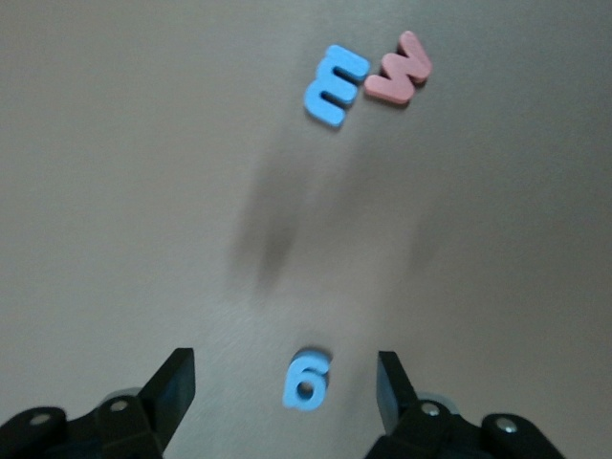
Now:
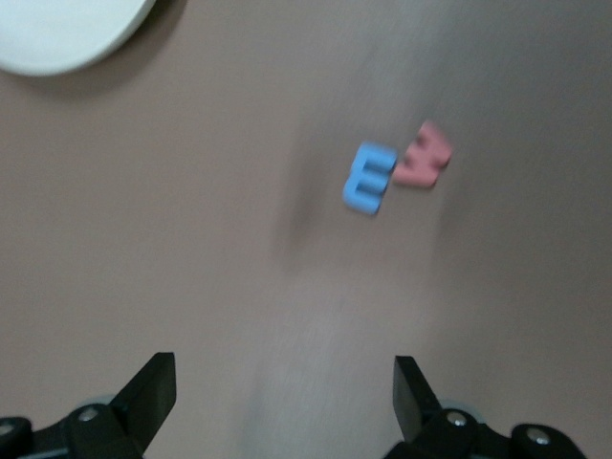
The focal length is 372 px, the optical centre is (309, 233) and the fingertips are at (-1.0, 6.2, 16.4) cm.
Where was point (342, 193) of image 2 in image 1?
[302, 99]
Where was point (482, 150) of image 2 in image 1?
[464, 73]
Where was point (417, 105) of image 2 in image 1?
[398, 13]
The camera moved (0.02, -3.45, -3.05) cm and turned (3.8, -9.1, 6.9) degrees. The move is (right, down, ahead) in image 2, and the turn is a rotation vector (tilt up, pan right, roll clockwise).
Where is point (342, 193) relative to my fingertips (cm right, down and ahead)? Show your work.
Match in image 1: (302, 99)
Lens distortion: small
Without the rotation = (302, 99) rotated by (-3.8, 9.1, -6.9) degrees = (346, 124)
Parallax in y = 124 − 193 = -69 px
Pixels from centre = 124 − 233 = -109 px
Depth = (focal length × move down − pixels from centre × move ahead) ÷ parallax = (372 × (-3.45) − (-109) × (-3.05)) ÷ (-69) = (-1283.4 − 332.45) ÷ (-69) = -1615.85 ÷ (-69) = 23.4 cm
Right of the camera = (x − centre x) × depth ÷ focal length = (342 − 309) × 23.4 ÷ 372 = 2.1 cm
Down from the camera = (y − centre y) × depth ÷ focal length = (193 − 233) × 23.4 ÷ 372 = -2.5 cm
Offset = (right, down, depth) − fingertips = (2.1, -2.5, 23.4) − (-1.0, 6.2, 16.4) = (3.1, -8.7, 7.0) cm
Would closing now pinch that exact spot? no
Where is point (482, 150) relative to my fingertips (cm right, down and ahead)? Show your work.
Match in image 1: (464, 73)
Lens distortion: small
Without the rotation = (464, 73) rotated by (-3.8, 9.1, -6.9) degrees = (512, 68)
Parallax in y = 68 − 150 = -82 px
Pixels from centre = 68 − 233 = -165 px
Depth = (focal length × move down − pixels from centre × move ahead) ÷ parallax = (372 × (-3.45) − (-165) × (-3.05)) ÷ (-82) = (-1283.4 − 503.25) ÷ (-82) = -1786.65 ÷ (-82) = 21.8 cm
Right of the camera = (x − centre x) × depth ÷ focal length = (482 − 309) × 21.8 ÷ 372 = 10.1 cm
Down from the camera = (y − centre y) × depth ÷ focal length = (150 − 233) × 21.8 ÷ 372 = -4.9 cm
Offset = (right, down, depth) − fingertips = (10.1, -4.9, 21.8) − (-1.0, 6.2, 16.4) = (11.1, -11.1, 5.4) cm
Would closing now pinch that exact spot? no
